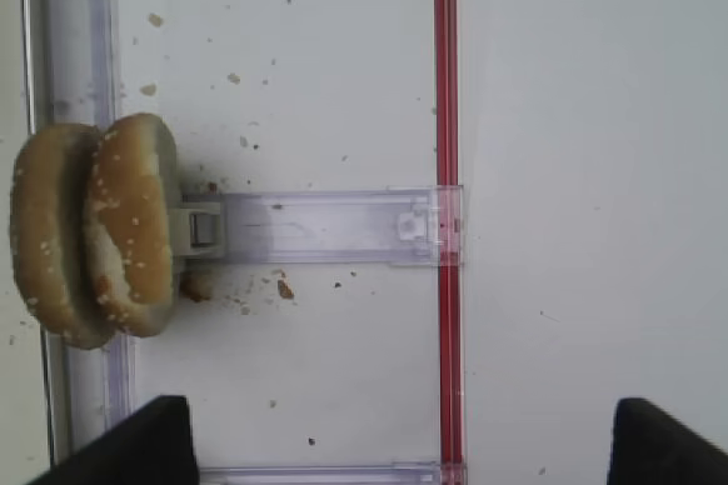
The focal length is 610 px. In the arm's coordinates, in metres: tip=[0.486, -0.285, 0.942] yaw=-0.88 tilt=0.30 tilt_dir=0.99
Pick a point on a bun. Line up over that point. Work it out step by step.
Bun: pixel (54, 163)
Spot straight below the gripper: (433, 310)
Gap right in the image ≈ -0.128 m
Gap up in the image ≈ 0.062 m
Image right, in the arm's axes = (cos(yaw), sin(yaw)) = (cos(-0.88), sin(-0.88)) = (0.637, -0.771)
Image up, in the arm's axes = (-sin(yaw), cos(yaw)) = (0.771, 0.637)
Move = gap right * image right + gap up * image up = -0.128 * (0.637, -0.771) + 0.062 * (0.771, 0.637) = (-0.034, 0.138) m
Goal = tip + move = (0.486, -0.285) + (-0.034, 0.138) = (0.452, -0.147) m
Length of the move = sqrt((-0.034)^2 + 0.138^2) = 0.142 m
Lined up before the move (within 0.02 m)? 0.142 >= 0.02, so no
